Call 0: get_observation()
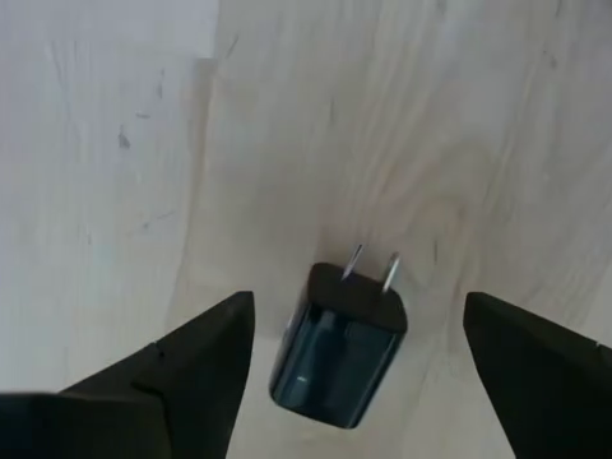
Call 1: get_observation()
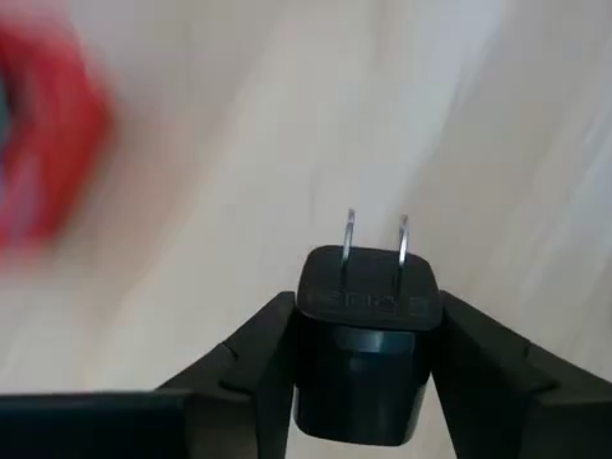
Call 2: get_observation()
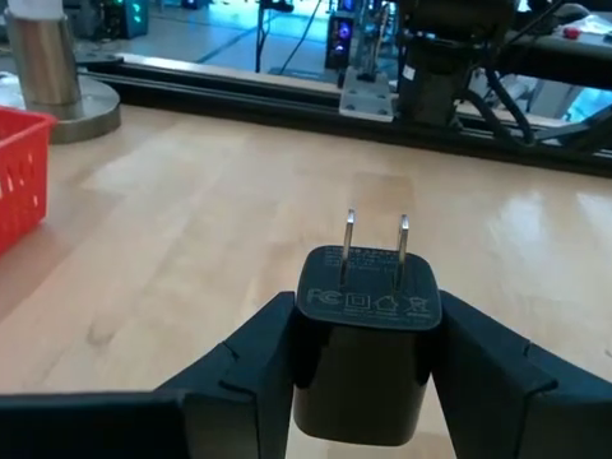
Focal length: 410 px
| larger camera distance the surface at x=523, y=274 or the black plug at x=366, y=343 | the surface at x=523, y=274 |
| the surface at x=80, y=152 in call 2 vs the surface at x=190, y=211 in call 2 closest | the surface at x=190, y=211 in call 2 |
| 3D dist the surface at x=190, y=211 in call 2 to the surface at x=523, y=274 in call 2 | 20.3 cm |
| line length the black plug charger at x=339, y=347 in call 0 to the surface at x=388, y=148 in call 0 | 6.1 cm |
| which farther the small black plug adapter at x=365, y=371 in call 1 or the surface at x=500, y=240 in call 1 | the surface at x=500, y=240 in call 1 |
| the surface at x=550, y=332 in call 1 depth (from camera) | 17.3 cm |
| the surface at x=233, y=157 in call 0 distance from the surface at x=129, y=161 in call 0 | 3.4 cm |
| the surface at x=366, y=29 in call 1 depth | 19.7 cm |
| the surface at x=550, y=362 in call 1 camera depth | 6.7 cm |
